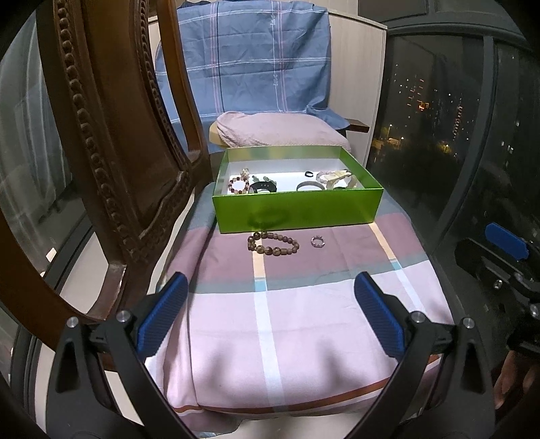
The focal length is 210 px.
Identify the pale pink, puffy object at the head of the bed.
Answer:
a pillow
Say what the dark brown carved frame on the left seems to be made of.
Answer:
wood
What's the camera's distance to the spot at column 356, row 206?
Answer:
around 31.9 cm
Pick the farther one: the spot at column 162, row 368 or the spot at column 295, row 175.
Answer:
the spot at column 295, row 175
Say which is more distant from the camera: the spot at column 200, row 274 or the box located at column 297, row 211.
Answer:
the box located at column 297, row 211
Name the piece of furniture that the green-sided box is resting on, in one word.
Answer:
bed
